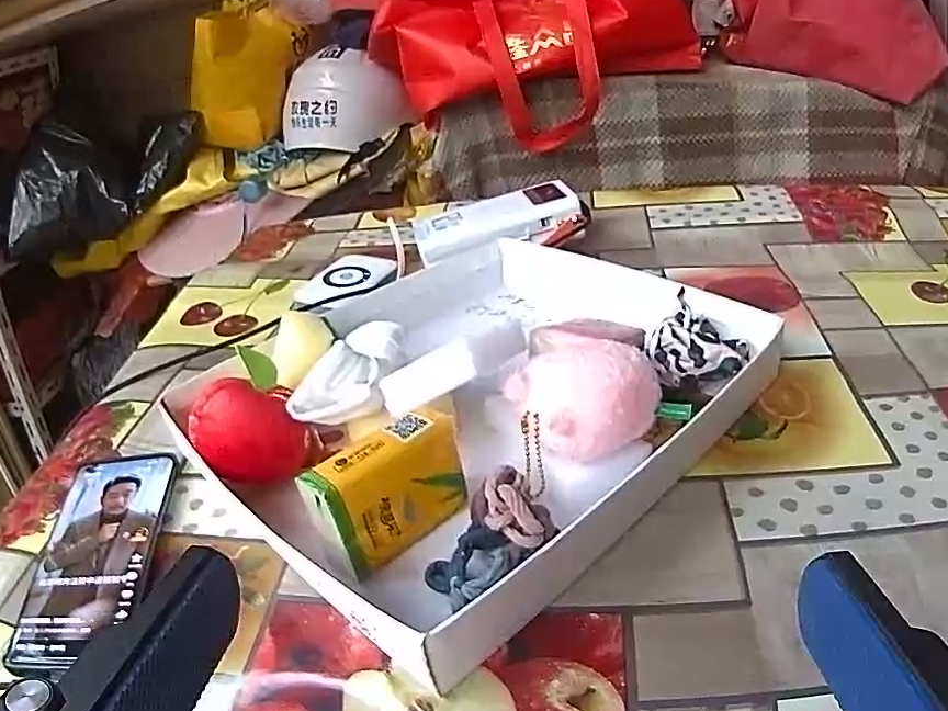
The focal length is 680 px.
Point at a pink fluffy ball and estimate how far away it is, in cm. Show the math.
Pixel: (594, 403)
Edges: (557, 349), (626, 444)
Size in pixels = sqrt((626 - 557)^2 + (444 - 349)^2) = 117 px
Actual size: about 5.5 cm
Depth = focal length * actual size / size in pixels = 680 * 5.5 / 117 = 32.0 cm
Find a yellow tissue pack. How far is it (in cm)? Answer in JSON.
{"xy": [382, 491], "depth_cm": 28.2}
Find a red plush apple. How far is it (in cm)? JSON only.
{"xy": [243, 430], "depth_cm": 31.6}
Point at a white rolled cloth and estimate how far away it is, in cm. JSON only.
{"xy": [347, 370], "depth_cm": 33.1}
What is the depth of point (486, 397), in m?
0.410
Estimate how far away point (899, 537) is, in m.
0.284
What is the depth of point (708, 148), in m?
0.813
